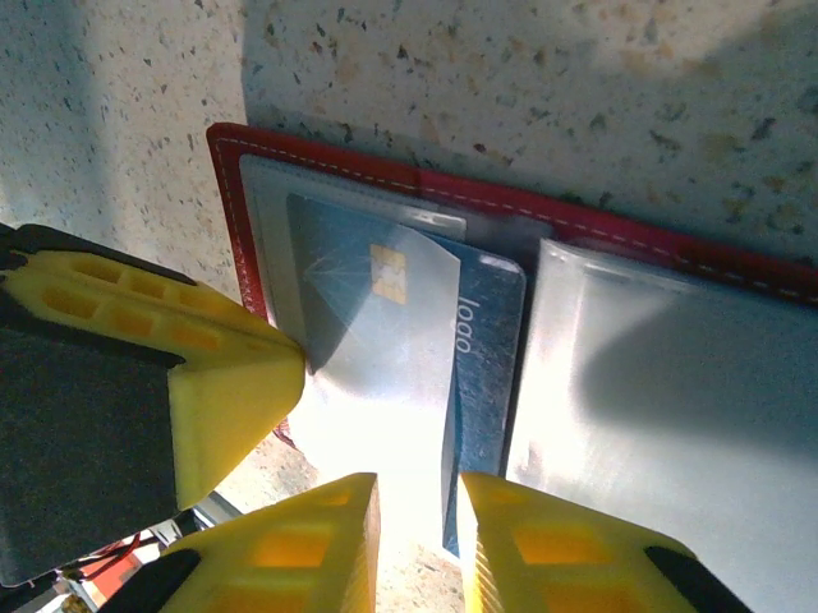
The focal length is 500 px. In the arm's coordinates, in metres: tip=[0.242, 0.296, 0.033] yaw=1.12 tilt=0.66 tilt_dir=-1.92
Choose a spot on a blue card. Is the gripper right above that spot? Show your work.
Blue card: pixel (488, 370)
Spot straight below the gripper: (466, 445)
Error right in the image ~ 0.004 m
Error up in the image ~ 0.021 m
Image right, in the arm's axes = (cos(yaw), sin(yaw)) = (cos(1.12), sin(1.12)) = (0.436, 0.900)
Image up, in the arm's axes = (-sin(yaw), cos(yaw)) = (-0.900, 0.436)
Move = error right * image right + error up * image up = 0.004 * (0.436, 0.900) + 0.021 * (-0.900, 0.436) = (-0.017, 0.013) m
New position = tip + move = (0.242, 0.296) + (-0.017, 0.013) = (0.225, 0.309) m
Distance to move = sqrt((-0.017)**2 + 0.013**2) = 0.021 m
Lined up (within 0.02 m)? 0.021 >= 0.02, so no
